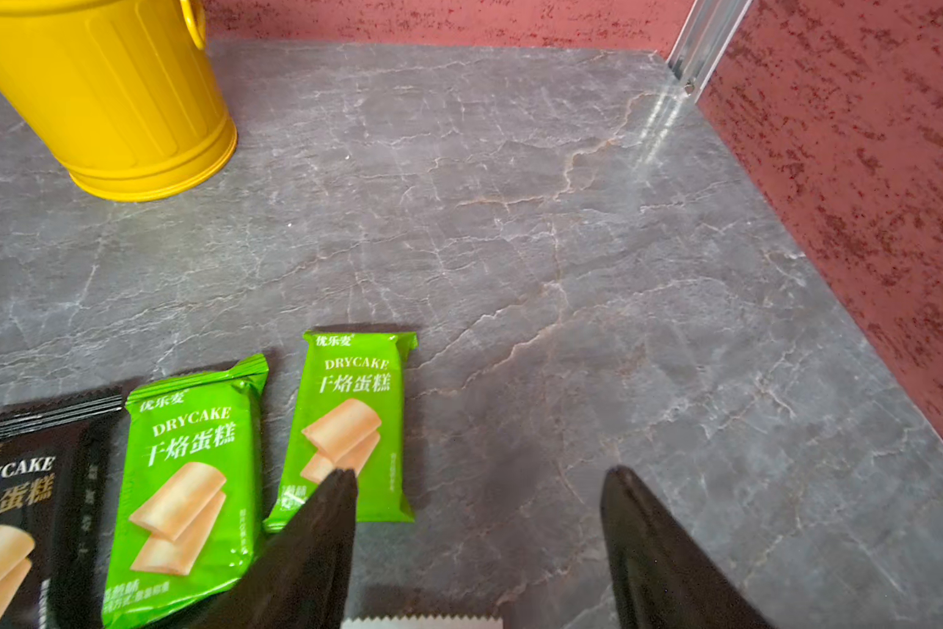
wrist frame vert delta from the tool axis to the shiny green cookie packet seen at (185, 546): 53 millimeters down.
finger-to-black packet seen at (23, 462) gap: 167 millimeters.
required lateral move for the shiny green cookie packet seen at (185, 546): Left.
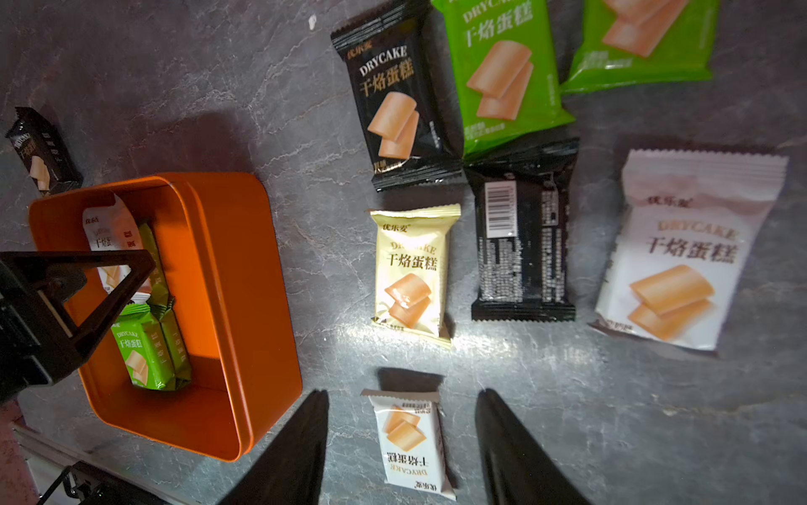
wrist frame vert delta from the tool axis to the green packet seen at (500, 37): 110 millimeters up.
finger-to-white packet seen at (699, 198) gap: 147 millimeters.
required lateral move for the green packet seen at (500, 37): Right.
